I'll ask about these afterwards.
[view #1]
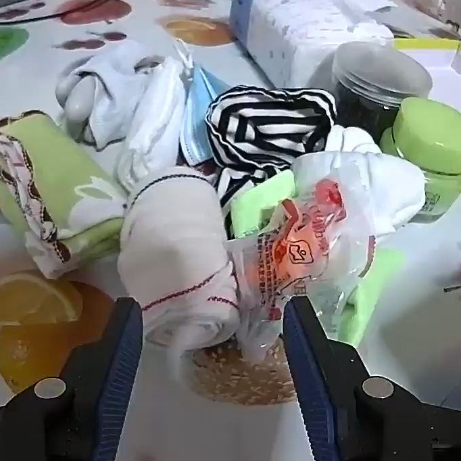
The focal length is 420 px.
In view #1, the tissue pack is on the right.
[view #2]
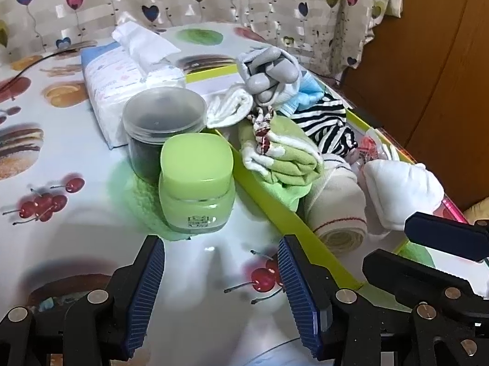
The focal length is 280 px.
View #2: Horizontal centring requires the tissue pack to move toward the right.
